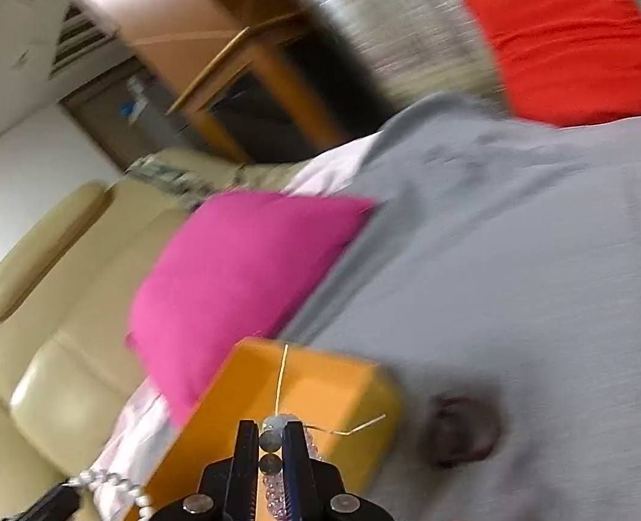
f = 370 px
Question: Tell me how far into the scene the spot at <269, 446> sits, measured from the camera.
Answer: About 11.4 centimetres.

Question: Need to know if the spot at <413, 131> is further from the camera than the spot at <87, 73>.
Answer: nope

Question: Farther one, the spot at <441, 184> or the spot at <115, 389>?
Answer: The farther one is the spot at <115, 389>.

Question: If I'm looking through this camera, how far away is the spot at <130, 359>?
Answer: I'd say 65.3 centimetres.

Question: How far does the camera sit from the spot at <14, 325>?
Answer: It's about 66.5 centimetres away.

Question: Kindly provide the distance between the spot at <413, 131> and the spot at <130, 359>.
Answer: 68.6 centimetres or so.

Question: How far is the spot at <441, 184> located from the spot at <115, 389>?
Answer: About 68.7 centimetres, straight-line.

